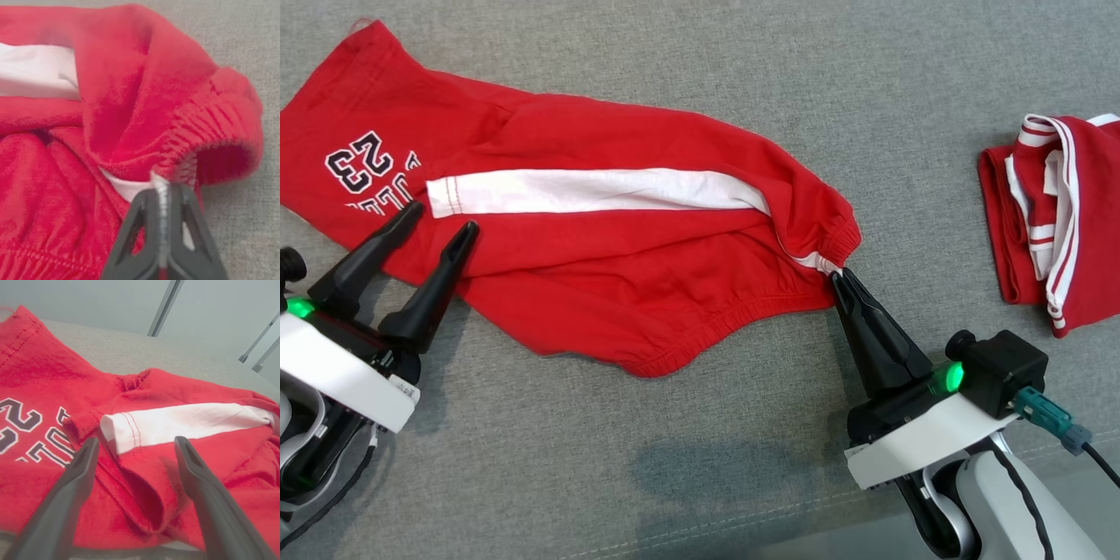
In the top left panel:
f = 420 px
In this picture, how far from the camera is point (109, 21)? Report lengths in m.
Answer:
Depth: 0.167m.
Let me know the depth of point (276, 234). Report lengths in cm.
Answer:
11.9cm.
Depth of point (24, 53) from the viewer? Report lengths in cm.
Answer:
Maybe 17.7cm.
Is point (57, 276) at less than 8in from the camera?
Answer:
Yes.
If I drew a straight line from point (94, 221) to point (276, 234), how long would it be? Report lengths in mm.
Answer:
Estimated: 56mm.
